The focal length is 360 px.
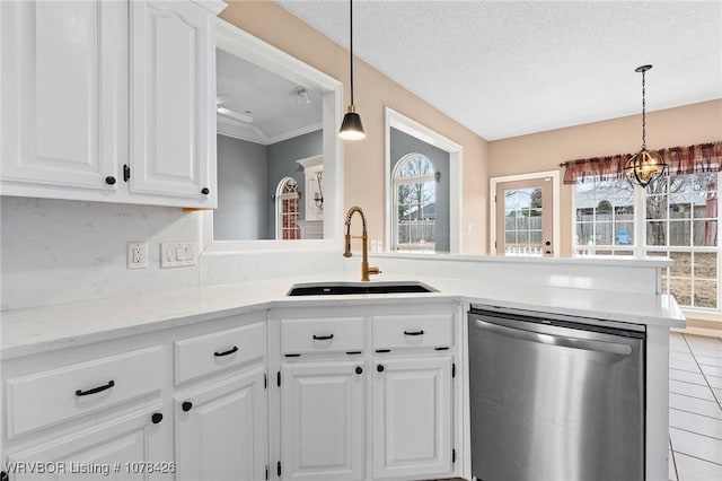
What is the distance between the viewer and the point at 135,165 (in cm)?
135

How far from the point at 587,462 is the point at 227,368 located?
1.33 m

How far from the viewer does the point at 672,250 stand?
14.4 ft

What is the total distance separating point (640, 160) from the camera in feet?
11.5

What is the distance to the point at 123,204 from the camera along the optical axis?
1.59 metres

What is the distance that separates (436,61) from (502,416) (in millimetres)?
2826

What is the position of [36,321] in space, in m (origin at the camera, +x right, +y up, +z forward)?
(-1.01, -0.25, 1.12)

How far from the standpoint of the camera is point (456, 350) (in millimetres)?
1564

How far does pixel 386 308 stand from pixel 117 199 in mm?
1110

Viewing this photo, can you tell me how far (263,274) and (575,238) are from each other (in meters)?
4.65

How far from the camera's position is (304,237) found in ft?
12.2

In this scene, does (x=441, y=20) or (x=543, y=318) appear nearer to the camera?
(x=543, y=318)

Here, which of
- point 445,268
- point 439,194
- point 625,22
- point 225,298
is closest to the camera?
point 225,298

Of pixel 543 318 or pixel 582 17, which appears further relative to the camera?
pixel 582 17

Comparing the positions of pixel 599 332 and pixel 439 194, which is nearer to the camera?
pixel 599 332

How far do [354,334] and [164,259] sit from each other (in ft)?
3.23

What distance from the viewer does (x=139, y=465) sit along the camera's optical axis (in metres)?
1.09

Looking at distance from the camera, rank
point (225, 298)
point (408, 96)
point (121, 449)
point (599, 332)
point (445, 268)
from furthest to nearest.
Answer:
point (408, 96)
point (445, 268)
point (225, 298)
point (599, 332)
point (121, 449)

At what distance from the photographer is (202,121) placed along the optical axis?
1562 millimetres

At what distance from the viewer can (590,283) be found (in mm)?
1717

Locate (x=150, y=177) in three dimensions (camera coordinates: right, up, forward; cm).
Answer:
(-82, 24, 140)

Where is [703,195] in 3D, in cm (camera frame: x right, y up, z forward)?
(403, 52, 423)

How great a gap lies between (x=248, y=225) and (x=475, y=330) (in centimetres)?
492
